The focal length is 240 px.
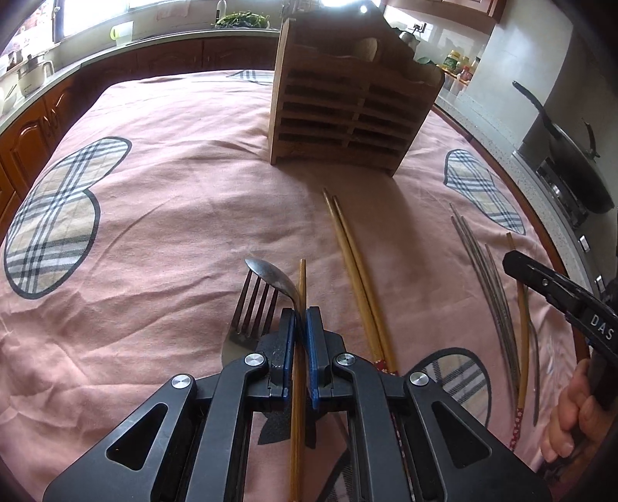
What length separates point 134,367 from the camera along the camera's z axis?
97 millimetres

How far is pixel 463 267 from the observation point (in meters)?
0.189

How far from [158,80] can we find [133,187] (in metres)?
0.362

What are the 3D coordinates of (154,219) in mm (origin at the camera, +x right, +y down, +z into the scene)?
(-104, -25, 151)

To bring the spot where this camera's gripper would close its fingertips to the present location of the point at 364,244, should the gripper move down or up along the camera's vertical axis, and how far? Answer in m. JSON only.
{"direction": "up", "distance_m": 0.042}

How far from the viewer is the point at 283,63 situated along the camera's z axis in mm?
135

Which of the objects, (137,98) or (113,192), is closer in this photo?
(113,192)

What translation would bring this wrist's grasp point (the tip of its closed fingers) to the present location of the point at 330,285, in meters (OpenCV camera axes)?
(0.022, -0.014, 0.023)

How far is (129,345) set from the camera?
0.103 m

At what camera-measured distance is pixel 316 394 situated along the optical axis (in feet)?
0.217

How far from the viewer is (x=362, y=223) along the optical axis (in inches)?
7.50

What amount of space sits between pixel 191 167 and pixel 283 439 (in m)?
0.216

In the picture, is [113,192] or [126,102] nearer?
[113,192]

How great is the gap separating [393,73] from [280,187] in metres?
0.143

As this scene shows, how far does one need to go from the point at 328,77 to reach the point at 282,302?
169 millimetres

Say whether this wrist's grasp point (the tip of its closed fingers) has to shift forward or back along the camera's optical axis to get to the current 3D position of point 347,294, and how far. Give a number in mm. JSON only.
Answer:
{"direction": "forward", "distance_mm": 22}

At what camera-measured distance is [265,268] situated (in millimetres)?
140

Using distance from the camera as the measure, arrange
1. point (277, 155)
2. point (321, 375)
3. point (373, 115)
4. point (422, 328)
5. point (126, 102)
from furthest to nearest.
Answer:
1. point (126, 102)
2. point (277, 155)
3. point (373, 115)
4. point (422, 328)
5. point (321, 375)

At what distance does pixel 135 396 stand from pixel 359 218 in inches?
7.99

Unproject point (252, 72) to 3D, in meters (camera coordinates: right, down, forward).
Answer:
(-0.091, -0.370, 0.379)

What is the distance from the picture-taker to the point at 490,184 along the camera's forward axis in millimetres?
304

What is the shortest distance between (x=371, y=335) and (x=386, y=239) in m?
0.084

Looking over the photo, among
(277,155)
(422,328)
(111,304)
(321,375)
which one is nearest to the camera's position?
(321,375)

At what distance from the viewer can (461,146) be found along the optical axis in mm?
365

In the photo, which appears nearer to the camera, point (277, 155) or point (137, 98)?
point (277, 155)

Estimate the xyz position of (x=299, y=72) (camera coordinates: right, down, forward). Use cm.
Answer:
(0.1, -13.7, 14.3)

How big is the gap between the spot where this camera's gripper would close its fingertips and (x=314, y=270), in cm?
3.8
